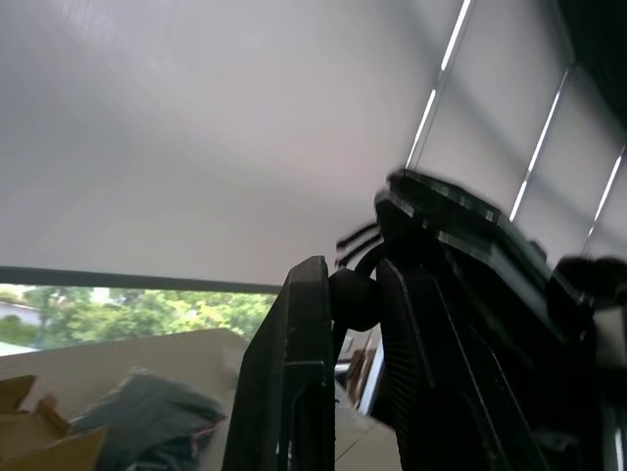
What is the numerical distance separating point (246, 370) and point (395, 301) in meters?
0.034

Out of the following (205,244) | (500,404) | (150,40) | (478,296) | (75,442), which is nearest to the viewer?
(500,404)

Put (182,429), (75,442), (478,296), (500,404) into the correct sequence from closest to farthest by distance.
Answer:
(500,404)
(478,296)
(75,442)
(182,429)

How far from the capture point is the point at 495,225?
10.2cm

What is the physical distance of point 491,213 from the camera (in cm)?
10.4

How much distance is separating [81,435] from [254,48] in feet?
2.547

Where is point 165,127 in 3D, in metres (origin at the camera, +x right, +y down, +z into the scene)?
(-0.288, -0.213, 0.746)

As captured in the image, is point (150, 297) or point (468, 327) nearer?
point (468, 327)

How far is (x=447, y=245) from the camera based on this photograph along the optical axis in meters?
0.095

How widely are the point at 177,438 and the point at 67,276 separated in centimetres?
43.2

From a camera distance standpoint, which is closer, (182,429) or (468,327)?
(468,327)

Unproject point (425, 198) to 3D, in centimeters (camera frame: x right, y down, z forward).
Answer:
(3.0, -1.0, 10.4)

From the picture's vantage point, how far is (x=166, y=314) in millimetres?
883

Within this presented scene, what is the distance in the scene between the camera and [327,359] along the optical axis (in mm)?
64

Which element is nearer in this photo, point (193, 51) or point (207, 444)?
point (207, 444)

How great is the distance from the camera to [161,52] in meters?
0.696

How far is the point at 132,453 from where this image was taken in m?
0.364

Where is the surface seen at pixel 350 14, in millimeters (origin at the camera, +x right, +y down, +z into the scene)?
(91, -549, 943)

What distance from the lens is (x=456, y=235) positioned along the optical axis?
0.097 meters

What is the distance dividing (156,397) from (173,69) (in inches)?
22.75

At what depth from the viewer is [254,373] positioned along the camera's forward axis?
67 mm

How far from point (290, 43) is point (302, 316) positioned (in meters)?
0.919
